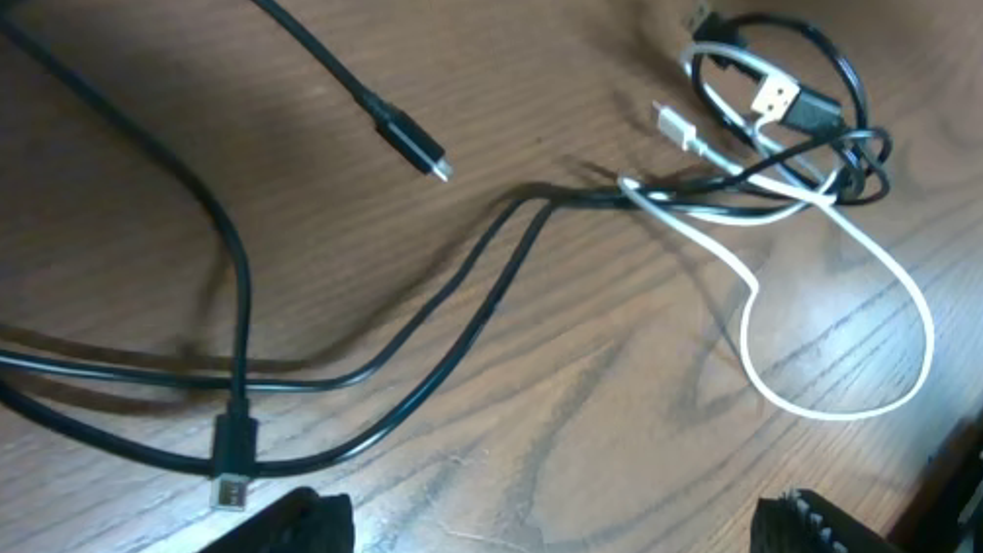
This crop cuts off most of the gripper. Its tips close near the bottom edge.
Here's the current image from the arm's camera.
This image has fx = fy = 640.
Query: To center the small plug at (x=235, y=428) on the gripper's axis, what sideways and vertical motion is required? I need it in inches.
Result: 3.3 inches to the left / 1.3 inches down.
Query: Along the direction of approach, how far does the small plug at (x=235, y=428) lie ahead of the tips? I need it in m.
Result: Approx. 0.066 metres.
